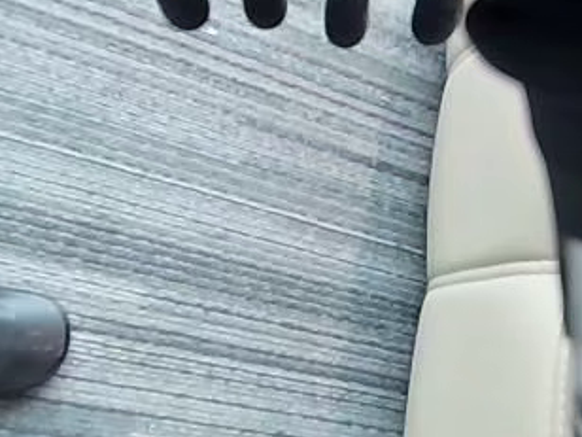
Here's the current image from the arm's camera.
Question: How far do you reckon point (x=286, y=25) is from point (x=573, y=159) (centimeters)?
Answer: 44.7 cm

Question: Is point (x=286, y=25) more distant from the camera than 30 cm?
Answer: Yes

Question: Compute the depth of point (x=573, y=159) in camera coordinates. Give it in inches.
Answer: 2.4 in

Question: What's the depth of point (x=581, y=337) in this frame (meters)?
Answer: 0.080 m

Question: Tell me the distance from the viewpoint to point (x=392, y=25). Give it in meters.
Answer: 0.513 m

